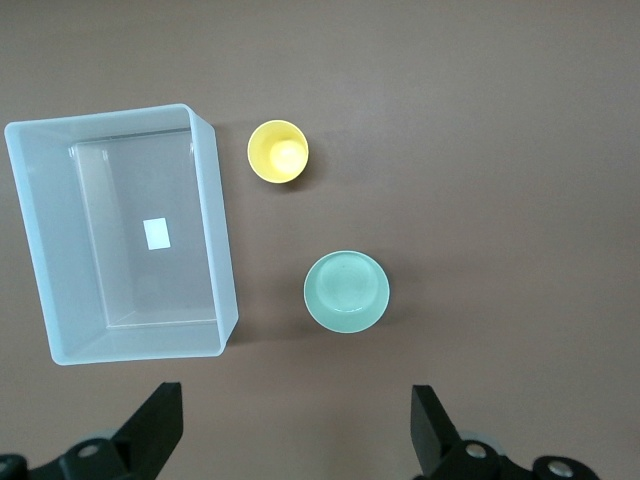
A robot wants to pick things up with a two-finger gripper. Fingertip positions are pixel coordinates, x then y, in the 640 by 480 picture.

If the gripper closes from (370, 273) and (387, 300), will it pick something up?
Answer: No

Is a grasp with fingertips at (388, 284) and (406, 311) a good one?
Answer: No

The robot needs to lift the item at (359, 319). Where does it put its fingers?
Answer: [[372, 291], [393, 292]]

